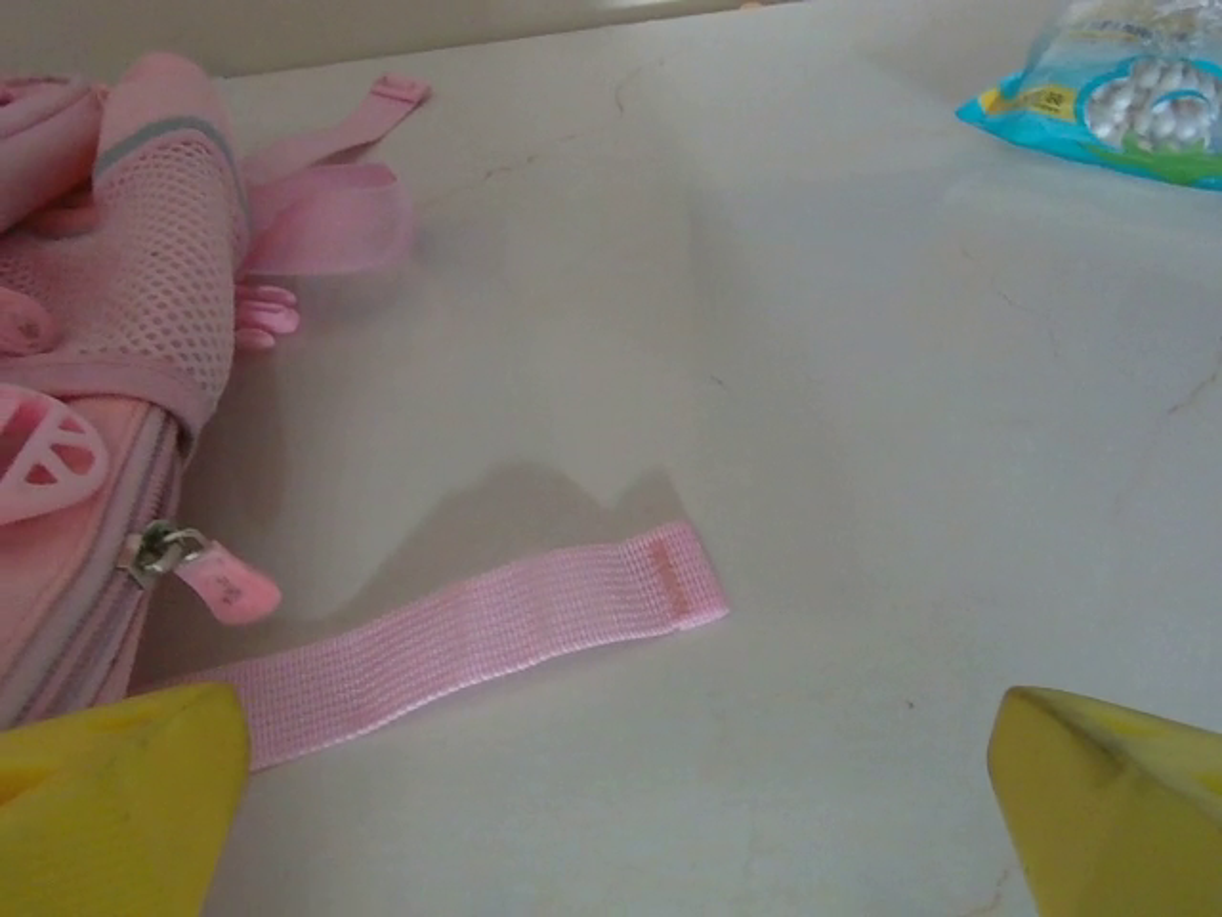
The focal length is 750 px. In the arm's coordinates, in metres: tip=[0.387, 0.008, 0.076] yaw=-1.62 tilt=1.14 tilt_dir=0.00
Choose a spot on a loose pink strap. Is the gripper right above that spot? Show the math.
Loose pink strap: pixel (480, 652)
Where the gripper would land: (648, 838)
Gap right in the picture ≈ -0.037 m
Gap up in the picture ≈ 0.038 m
Picture right, in the arm's axes = (cos(yaw), sin(yaw)) = (cos(-1.62), sin(-1.62)) = (-0.049, -0.999)
Picture up, in the arm's axes = (-sin(yaw), cos(yaw)) = (0.999, -0.049)
Move = gap right × picture right + gap up × picture up = -0.037 × (-0.049, -0.999) + 0.038 × (0.999, -0.049) = (0.040, 0.035) m
New position = tip + move = (0.387, 0.008) + (0.040, 0.035) = (0.427, 0.043) m
Distance to move = √(0.040² + 0.035²) = 0.053 m
Lined up (within 0.02 m)? 0.053 ≥ 0.02, so no
